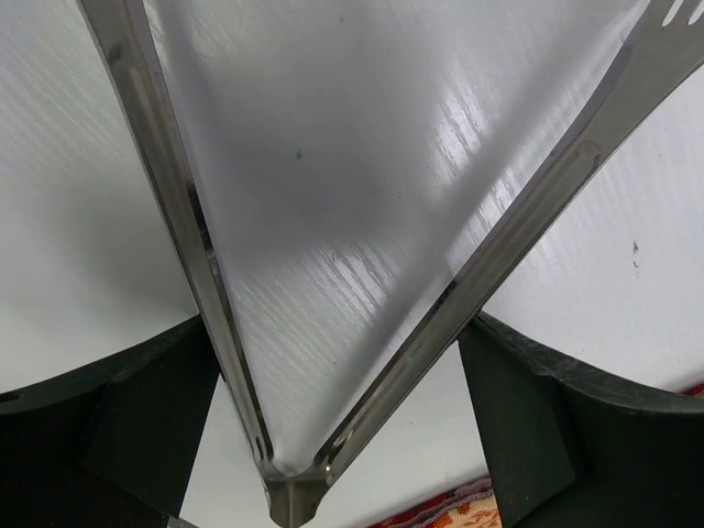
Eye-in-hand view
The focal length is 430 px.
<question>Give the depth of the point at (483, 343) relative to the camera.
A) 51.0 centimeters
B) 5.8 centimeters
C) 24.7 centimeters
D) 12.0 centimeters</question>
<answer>D) 12.0 centimeters</answer>
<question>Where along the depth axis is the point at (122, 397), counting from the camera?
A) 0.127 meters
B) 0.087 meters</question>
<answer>B) 0.087 meters</answer>
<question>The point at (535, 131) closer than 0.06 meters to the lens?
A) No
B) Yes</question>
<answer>A) No</answer>
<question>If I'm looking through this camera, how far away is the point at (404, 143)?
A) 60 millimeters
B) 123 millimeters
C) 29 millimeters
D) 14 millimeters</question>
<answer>B) 123 millimeters</answer>
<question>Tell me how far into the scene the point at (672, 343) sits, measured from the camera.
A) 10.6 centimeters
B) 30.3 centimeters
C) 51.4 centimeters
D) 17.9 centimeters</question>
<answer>D) 17.9 centimeters</answer>
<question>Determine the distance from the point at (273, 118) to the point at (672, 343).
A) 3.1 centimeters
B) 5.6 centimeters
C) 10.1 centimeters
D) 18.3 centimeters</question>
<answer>D) 18.3 centimeters</answer>
